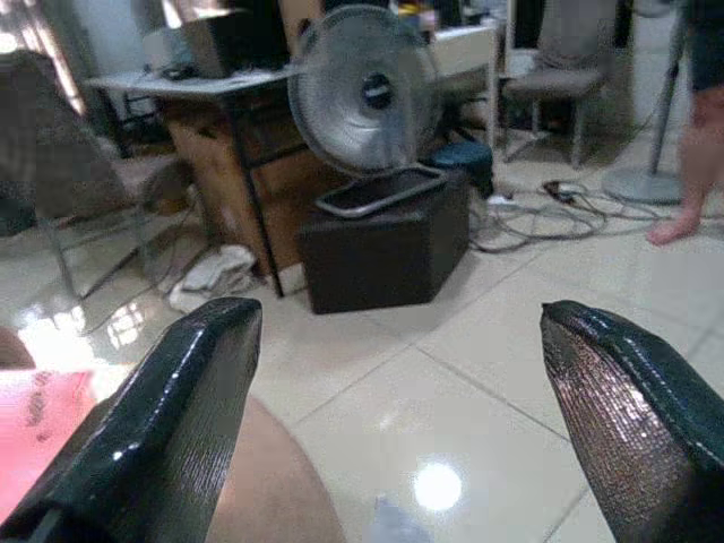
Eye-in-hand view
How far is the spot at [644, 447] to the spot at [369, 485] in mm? roughly 926 millimeters
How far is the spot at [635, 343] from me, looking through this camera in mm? roughly 71 millimeters
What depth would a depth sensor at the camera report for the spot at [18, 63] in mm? roughly 1147 millimeters
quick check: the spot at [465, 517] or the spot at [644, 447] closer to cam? the spot at [644, 447]
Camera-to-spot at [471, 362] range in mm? roughly 1116 millimeters
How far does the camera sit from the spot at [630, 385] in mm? roughly 68 millimeters
